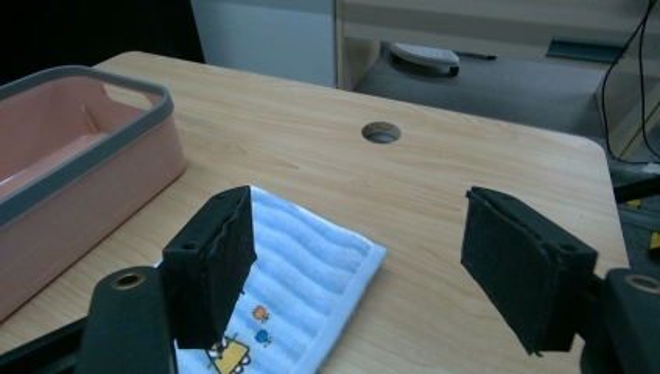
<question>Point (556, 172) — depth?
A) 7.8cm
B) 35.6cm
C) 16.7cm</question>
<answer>B)</answer>
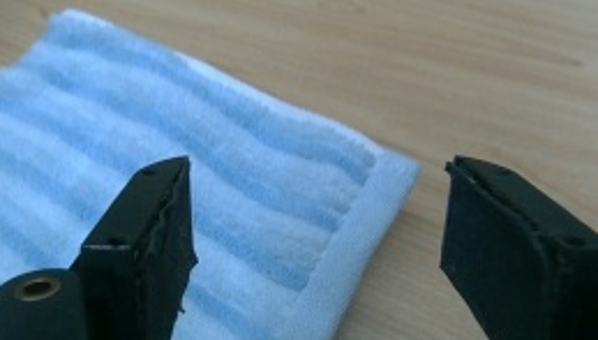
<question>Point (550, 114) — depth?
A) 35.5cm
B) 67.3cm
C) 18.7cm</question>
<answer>C)</answer>
